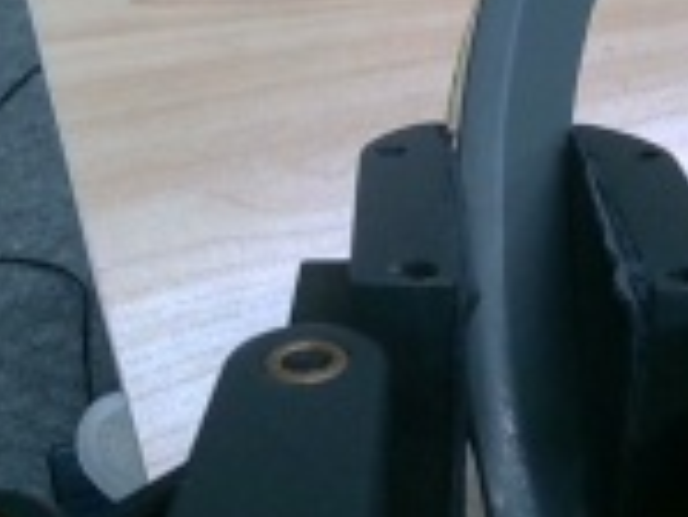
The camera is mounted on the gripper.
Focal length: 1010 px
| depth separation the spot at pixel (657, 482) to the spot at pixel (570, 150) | 2.0 centimetres. |
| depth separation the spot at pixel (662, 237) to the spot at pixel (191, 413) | 16.4 centimetres. |
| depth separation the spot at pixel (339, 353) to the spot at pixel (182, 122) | 19.5 centimetres. |
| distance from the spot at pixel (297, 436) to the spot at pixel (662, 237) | 3.7 centimetres. |
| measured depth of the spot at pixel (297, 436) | 6.9 centimetres. |
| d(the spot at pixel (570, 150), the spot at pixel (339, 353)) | 3.8 centimetres. |
